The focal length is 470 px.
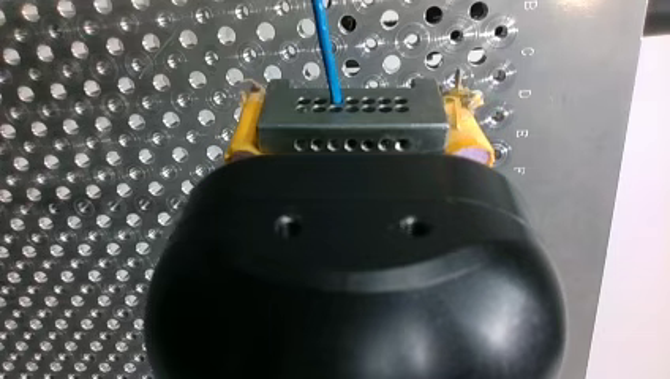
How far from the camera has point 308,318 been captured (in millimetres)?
79

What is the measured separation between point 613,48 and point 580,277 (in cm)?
12.8

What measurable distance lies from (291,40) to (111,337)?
246mm

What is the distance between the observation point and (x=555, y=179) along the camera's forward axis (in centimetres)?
25.0

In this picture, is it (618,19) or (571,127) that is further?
(571,127)

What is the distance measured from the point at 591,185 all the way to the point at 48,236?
32.4 cm

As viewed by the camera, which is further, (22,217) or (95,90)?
(22,217)

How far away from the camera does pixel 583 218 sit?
0.848 feet

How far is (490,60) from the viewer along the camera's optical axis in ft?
0.75

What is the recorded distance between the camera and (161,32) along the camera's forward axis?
9.46 inches

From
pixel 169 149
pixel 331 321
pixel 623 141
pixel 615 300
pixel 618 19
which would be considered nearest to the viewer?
pixel 331 321

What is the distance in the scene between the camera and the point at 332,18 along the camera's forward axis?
228mm

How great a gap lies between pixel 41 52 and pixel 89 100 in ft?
0.11

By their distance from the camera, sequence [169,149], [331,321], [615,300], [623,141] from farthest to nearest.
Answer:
[615,300]
[169,149]
[623,141]
[331,321]

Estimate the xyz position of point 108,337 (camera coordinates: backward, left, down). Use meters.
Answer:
(-0.340, 0.162, 0.102)

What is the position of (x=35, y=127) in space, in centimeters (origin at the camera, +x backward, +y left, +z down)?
(-27.2, 17.1, -3.8)

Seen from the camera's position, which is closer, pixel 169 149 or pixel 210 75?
pixel 210 75

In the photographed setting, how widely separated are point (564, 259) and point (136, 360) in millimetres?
296

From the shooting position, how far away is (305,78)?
0.794 ft

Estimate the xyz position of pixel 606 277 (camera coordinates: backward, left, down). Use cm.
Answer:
(-28.3, -16.2, 4.9)

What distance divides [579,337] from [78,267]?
0.32 metres

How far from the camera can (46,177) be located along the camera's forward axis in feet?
0.94

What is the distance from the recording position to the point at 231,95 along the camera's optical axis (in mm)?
250
